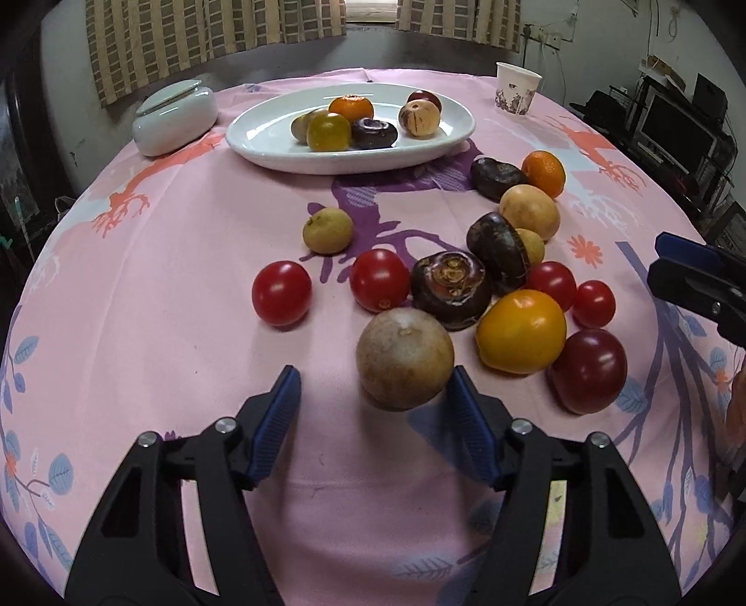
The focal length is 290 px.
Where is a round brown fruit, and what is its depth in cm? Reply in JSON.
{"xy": [405, 352], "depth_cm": 10.0}
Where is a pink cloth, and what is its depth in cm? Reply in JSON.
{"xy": [135, 331], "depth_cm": 13.0}
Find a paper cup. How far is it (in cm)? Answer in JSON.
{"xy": [516, 83], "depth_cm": 28.6}
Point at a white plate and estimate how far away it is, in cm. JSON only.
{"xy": [260, 135], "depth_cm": 26.0}
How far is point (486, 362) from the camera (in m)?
0.12
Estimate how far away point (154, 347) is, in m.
0.13
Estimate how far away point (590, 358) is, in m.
0.10
